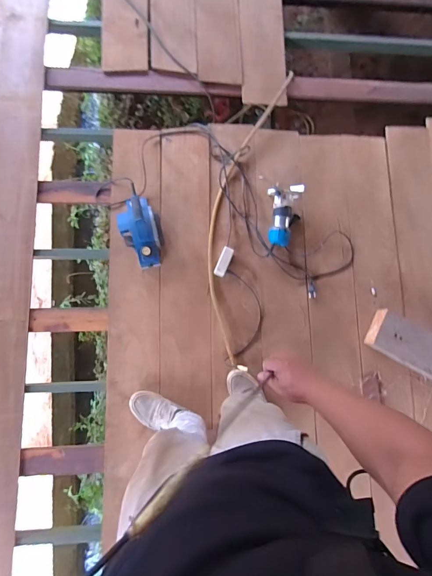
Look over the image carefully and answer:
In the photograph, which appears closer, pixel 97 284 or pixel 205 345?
pixel 205 345

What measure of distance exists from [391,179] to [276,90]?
582mm

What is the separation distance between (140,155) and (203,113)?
3.459 feet

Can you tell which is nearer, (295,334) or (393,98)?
(295,334)

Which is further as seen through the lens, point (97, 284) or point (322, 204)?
point (97, 284)

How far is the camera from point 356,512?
0.351 metres

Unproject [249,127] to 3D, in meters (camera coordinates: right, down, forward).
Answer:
(0.137, -0.655, 1.391)

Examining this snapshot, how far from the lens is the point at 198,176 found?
1323 millimetres

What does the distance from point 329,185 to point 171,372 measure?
36.76 inches

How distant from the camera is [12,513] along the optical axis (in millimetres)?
1101

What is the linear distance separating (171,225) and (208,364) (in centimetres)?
53.5

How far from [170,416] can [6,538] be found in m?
0.625

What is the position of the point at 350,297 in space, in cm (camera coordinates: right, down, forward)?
(51.1, 3.7, 131.5)

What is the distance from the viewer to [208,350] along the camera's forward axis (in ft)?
4.097

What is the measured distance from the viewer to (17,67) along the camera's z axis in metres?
1.262

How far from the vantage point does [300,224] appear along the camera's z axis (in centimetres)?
132.9

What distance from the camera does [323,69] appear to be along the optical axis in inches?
86.41

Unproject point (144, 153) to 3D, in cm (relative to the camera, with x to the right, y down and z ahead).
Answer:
(-27.2, -51.1, 128.9)

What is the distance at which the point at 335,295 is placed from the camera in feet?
4.306

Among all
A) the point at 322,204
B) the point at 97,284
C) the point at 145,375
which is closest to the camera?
the point at 145,375

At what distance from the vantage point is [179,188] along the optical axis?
131.7 cm

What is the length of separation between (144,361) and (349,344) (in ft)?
2.496

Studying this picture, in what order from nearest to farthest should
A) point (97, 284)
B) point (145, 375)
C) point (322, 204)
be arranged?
point (145, 375), point (322, 204), point (97, 284)
